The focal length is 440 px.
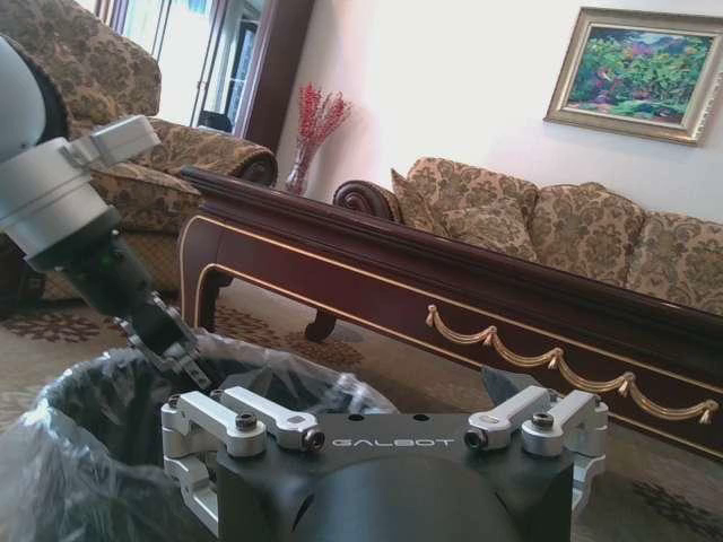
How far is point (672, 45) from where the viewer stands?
237.5 cm

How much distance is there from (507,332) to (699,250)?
6.292ft

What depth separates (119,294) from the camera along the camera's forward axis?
1.069 ft

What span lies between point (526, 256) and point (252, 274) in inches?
64.31

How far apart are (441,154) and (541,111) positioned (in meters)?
0.643

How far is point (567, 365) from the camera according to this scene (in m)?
0.728

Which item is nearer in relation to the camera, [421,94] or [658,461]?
[658,461]

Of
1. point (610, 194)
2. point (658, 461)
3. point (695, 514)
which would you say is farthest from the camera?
point (610, 194)

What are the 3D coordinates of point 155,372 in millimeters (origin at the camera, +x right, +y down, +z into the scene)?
(-153, 75, 337)

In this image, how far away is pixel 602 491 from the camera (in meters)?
1.122

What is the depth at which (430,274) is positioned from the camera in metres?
0.808

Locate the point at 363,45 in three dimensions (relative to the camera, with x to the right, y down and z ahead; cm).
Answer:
(5.3, -159.7, 308.4)

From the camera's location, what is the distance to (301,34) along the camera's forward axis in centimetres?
318.2

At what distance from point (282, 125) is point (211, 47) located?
2.324 ft

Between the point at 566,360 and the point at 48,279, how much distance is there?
4.202 feet

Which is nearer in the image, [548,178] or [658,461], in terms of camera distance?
[658,461]

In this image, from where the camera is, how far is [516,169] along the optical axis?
8.906 ft

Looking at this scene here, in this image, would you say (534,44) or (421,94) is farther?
(421,94)

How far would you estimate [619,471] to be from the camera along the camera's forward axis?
126.2 cm

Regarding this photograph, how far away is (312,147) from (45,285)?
7.070ft

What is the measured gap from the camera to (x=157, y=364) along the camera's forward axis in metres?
0.330

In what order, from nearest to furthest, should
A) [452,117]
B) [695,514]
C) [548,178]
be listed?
1. [695,514]
2. [548,178]
3. [452,117]

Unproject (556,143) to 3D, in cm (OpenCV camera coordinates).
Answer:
(119.6, -77.4, 262.5)
